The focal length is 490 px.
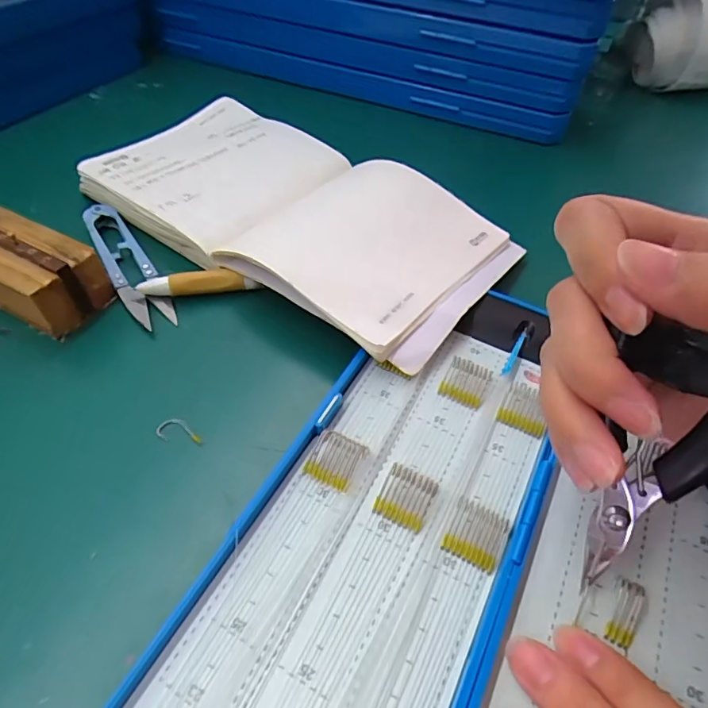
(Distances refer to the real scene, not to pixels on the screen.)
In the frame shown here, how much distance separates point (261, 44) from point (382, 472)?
0.41 metres

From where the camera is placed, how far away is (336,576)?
0.17 metres

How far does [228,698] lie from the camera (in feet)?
0.47

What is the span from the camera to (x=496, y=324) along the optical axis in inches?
9.50

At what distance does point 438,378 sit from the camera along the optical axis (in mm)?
220

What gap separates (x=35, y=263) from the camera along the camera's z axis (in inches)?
8.75

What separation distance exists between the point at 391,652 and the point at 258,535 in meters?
0.06

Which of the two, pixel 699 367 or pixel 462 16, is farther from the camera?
pixel 462 16

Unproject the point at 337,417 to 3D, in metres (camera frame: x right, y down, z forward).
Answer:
(-0.007, 0.027, 0.204)

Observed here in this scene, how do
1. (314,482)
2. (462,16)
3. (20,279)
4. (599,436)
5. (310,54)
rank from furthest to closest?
1. (310,54)
2. (462,16)
3. (20,279)
4. (314,482)
5. (599,436)

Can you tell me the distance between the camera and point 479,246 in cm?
26.8

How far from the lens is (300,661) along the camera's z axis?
0.15 metres

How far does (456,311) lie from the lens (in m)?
0.23

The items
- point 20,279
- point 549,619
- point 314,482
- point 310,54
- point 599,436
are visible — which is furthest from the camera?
point 310,54

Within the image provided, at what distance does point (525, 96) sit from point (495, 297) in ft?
0.69

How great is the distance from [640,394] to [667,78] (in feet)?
1.48

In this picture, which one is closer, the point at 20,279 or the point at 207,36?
the point at 20,279

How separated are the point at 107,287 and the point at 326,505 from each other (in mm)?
161

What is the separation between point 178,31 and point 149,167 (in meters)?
0.24

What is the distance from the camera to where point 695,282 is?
11.9 cm

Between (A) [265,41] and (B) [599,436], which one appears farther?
(A) [265,41]

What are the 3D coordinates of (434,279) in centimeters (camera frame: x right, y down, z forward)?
(4.0, -3.7, 24.5)

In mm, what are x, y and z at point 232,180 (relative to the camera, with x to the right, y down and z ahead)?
(-73, -104, 295)
